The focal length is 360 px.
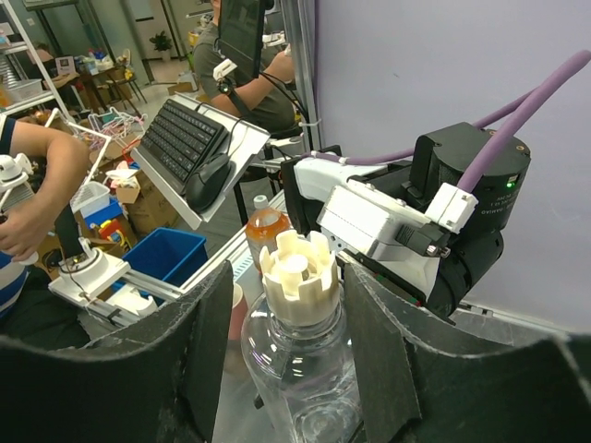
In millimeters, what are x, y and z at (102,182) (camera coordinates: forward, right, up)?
(2763, -1470, 309)

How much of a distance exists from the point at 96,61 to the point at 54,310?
4506mm

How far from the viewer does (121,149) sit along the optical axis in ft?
10.133

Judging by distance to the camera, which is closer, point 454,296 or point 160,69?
point 454,296

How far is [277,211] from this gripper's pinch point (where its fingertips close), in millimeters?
699

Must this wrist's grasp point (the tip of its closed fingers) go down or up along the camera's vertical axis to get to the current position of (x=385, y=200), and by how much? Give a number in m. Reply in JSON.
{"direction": "up", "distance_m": 0.032}

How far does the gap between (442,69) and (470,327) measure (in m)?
0.475

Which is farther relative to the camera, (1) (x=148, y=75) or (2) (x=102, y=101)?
(1) (x=148, y=75)

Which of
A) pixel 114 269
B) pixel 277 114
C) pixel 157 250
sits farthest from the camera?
pixel 157 250

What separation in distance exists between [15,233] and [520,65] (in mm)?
948

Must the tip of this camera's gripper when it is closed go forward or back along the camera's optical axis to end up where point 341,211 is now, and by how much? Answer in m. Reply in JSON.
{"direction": "forward", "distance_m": 0.032}

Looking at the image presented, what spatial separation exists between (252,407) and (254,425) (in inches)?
1.25

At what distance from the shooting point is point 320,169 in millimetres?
451

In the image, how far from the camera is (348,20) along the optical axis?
1.985 ft

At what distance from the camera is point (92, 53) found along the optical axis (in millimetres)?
4574

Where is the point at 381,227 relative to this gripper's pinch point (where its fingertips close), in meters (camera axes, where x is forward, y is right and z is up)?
(0.017, 0.042, 0.018)

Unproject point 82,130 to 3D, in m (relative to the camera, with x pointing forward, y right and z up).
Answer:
(3.040, -1.795, 0.780)

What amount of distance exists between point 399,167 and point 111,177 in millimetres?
2719

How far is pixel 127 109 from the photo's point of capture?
4469 millimetres

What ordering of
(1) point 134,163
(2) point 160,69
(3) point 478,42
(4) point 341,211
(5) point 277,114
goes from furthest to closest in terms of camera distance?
(2) point 160,69 → (1) point 134,163 → (5) point 277,114 → (3) point 478,42 → (4) point 341,211

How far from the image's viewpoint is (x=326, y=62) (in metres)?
0.666

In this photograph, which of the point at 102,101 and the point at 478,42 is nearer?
the point at 478,42

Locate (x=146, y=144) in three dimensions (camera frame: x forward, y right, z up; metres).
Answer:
(0.823, -0.338, 0.178)

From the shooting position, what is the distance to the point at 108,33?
468.9 centimetres

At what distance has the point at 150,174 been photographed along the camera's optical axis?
750 millimetres

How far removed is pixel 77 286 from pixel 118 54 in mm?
4973

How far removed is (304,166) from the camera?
492 millimetres
